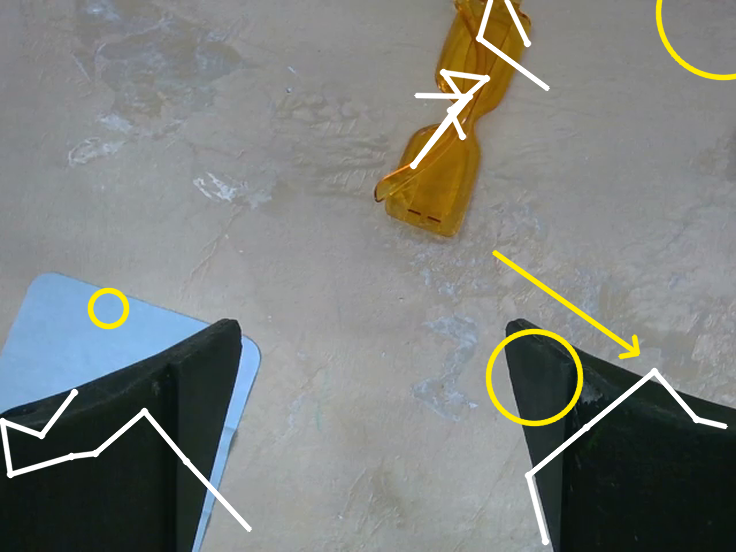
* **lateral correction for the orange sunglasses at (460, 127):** Right
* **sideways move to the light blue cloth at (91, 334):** Left 15.7 cm
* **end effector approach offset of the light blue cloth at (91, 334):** 5.2 cm
